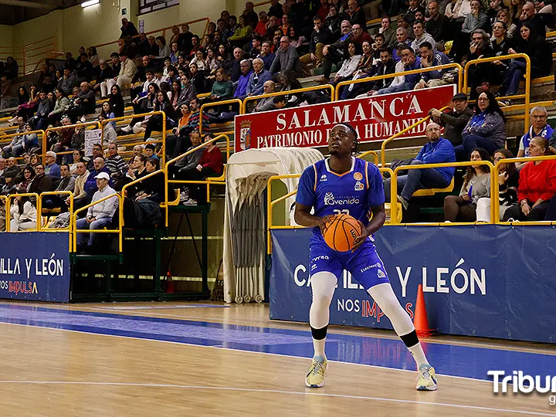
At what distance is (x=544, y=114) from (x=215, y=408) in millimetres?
7810

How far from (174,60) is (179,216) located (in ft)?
26.4

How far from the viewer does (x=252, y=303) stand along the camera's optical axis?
1801 cm

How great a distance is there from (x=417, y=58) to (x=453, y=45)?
70cm

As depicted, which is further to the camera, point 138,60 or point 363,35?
point 138,60

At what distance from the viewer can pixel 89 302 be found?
1820cm

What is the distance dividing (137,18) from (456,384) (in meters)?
28.3

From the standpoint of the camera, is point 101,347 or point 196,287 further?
point 196,287

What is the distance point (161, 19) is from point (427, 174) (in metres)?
21.3

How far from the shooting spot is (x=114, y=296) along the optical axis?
60.5ft

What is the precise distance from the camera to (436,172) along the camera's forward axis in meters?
13.6

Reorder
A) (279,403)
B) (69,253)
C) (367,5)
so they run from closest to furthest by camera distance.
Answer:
(279,403) → (69,253) → (367,5)

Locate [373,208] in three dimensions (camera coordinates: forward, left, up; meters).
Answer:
(7.78, -0.74, 0.00)

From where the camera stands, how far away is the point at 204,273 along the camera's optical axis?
19.2 metres

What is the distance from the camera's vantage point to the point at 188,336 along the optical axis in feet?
38.9

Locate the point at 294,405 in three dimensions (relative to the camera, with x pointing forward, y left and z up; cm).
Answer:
(672, -11, -133)

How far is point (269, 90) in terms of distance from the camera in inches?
756

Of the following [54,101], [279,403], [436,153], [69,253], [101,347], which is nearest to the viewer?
[279,403]

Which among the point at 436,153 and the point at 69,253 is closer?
the point at 436,153

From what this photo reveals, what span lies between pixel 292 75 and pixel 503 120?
275 inches

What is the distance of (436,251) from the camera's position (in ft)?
38.4

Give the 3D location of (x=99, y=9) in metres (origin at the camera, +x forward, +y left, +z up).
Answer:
(35.70, 6.46, 7.19)

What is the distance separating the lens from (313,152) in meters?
16.1
